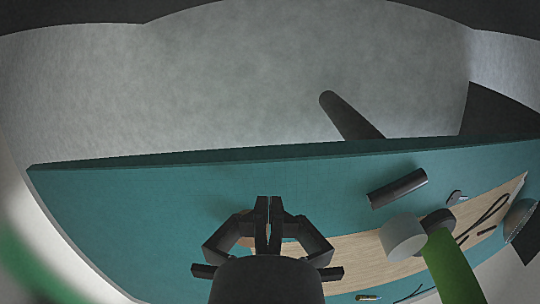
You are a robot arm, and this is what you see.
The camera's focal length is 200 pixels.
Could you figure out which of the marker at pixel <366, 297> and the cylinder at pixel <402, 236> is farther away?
The marker.
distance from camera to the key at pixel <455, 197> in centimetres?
18.3cm.
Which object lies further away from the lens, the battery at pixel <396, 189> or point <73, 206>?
Point <73, 206>.
